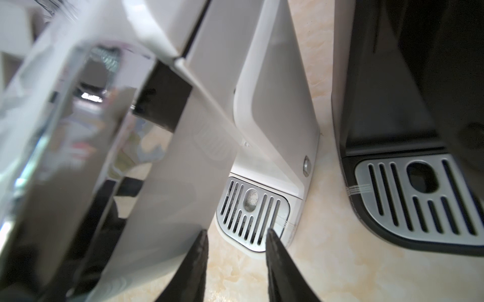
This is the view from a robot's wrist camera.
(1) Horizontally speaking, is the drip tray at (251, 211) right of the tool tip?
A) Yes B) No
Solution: A)
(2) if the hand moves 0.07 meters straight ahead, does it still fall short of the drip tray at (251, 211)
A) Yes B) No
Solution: A)
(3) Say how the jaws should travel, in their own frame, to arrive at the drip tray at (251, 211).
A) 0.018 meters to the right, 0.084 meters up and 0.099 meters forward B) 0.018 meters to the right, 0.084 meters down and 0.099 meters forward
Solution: B)
